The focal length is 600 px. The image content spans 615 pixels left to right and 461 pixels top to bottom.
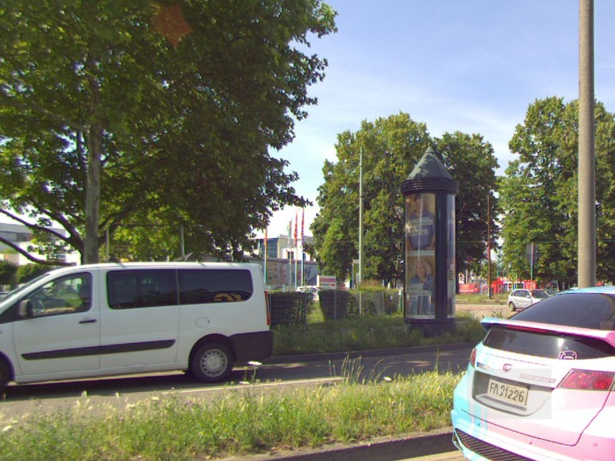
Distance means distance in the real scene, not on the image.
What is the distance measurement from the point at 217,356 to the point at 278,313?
1218mm

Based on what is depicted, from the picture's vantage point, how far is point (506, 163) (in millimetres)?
69501

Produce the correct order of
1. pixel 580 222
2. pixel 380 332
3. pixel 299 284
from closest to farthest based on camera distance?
1. pixel 580 222
2. pixel 299 284
3. pixel 380 332

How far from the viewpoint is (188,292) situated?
986cm

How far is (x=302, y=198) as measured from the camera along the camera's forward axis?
20456mm

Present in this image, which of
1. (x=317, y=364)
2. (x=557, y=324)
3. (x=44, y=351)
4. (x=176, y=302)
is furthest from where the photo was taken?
(x=317, y=364)

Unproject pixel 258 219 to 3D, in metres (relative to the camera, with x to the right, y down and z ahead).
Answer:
(-1.51, -0.33, 19.67)

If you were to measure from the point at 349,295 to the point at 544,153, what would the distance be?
4502 cm

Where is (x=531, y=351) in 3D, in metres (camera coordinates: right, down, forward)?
(1.43, 0.74, 3.60)

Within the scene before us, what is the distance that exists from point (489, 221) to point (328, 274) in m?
22.3

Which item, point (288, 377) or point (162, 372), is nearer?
point (288, 377)

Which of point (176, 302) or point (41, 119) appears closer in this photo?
point (176, 302)

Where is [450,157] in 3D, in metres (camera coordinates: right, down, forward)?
(18.34, -9.05, 75.44)

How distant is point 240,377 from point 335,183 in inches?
2659

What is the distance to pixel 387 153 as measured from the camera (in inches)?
2817

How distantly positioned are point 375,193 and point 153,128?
54.0 m

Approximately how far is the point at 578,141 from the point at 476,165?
7278cm

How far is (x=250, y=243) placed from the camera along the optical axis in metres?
21.1

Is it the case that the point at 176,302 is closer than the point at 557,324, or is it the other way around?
the point at 557,324

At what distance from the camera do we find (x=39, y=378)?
9.07m

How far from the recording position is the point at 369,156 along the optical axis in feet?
245

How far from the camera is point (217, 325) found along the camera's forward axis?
32.6 ft

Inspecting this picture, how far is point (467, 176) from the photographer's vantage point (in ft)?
241
